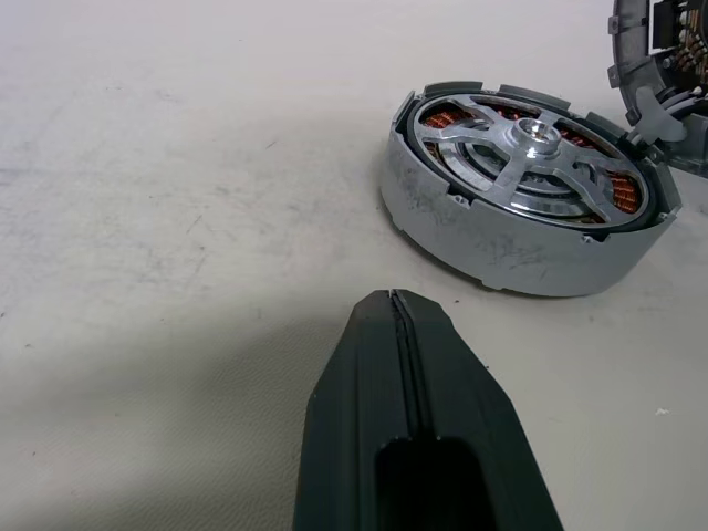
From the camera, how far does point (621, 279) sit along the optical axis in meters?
0.135

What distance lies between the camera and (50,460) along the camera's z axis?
84mm

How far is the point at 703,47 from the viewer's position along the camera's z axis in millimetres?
127

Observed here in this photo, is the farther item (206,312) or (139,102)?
(139,102)

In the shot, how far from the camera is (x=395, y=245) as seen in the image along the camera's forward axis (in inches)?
5.52

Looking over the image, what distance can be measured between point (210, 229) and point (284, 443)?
71 millimetres

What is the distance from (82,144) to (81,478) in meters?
0.119

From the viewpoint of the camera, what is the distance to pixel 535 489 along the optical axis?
0.056 meters

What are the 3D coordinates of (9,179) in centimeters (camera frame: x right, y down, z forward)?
(-10.9, -2.8, 13.5)

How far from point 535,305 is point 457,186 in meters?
0.044

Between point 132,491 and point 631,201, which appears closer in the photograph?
point 132,491

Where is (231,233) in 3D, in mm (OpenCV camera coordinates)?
(-37, -11, 133)

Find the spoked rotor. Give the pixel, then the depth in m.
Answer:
(538,145), 0.134 m

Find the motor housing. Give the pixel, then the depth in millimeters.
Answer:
[520, 248], 118 millimeters

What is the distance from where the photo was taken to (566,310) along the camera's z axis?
0.131 meters

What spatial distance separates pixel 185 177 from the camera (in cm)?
14.9

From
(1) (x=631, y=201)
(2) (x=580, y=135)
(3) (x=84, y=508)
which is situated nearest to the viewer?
(3) (x=84, y=508)

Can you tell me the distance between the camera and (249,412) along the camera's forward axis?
95 mm

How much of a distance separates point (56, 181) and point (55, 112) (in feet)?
0.150
